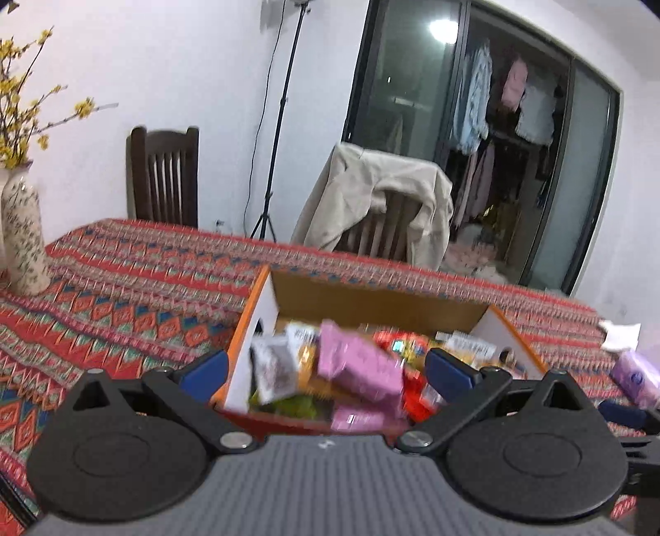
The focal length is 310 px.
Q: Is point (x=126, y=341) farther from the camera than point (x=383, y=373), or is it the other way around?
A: Point (x=126, y=341)
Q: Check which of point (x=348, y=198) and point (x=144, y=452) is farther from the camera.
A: Point (x=348, y=198)
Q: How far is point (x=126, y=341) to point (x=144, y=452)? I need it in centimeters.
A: About 31.5 centimetres
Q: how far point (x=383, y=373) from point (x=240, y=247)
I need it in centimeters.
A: About 43.9 centimetres
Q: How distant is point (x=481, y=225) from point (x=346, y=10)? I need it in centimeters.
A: About 302.5 centimetres
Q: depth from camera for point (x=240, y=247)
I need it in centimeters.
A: About 60.1 centimetres
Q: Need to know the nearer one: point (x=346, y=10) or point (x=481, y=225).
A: Point (x=346, y=10)
